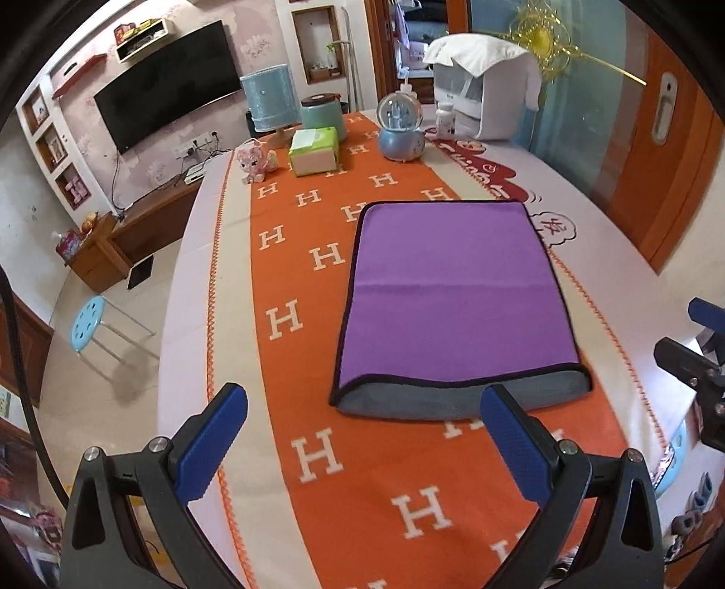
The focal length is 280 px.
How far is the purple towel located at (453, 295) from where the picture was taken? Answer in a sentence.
The range from the camera to the purple towel located at (453, 295) is 33.2 cm.
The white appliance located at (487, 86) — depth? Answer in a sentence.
The range from the camera to the white appliance located at (487, 86) is 44.6 cm.
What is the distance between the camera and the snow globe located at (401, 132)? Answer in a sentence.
Along the camera's viewing axis, the snow globe located at (401, 132) is 49.2 cm out.
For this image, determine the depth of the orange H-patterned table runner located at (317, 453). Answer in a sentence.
The distance between the lens and the orange H-patterned table runner located at (317, 453) is 24.9 cm.
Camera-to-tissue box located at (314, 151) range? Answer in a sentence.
The distance between the lens and the tissue box located at (314, 151) is 50.9 cm.
